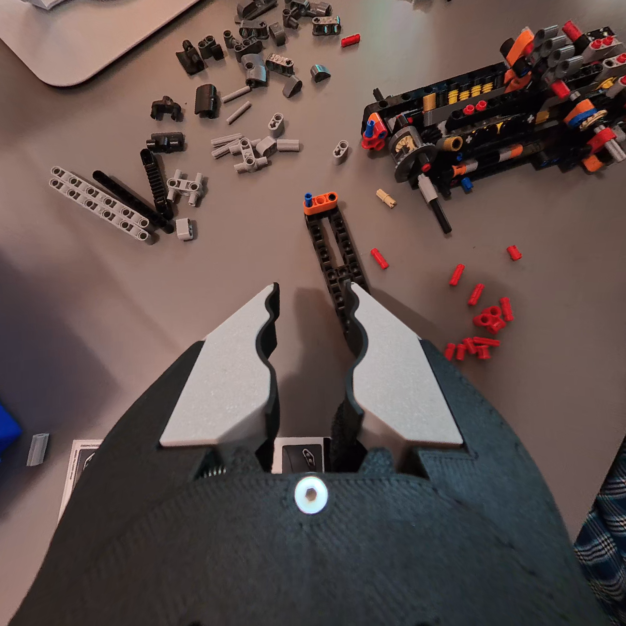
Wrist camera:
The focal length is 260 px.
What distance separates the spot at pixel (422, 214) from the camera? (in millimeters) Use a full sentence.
The estimated depth of the spot at pixel (422, 214) from the camera is 187mm.
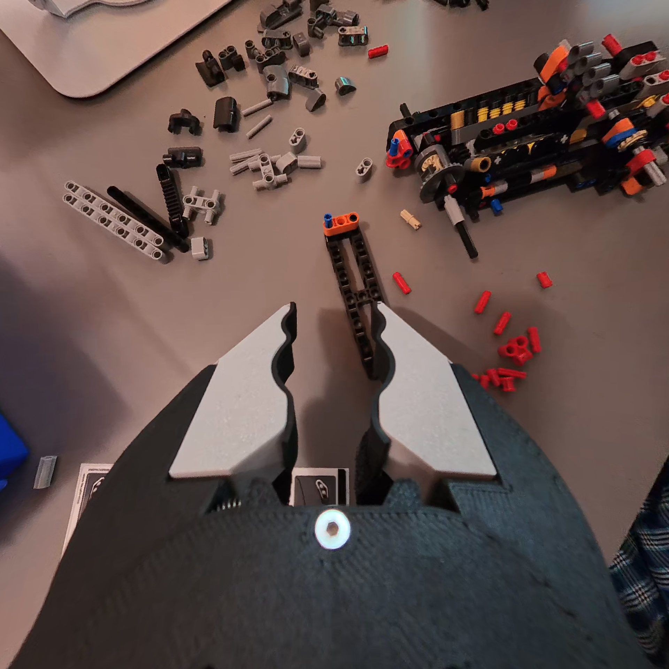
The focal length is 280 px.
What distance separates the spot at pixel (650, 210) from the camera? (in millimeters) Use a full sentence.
The estimated depth of the spot at pixel (650, 210) from the camera is 188mm.
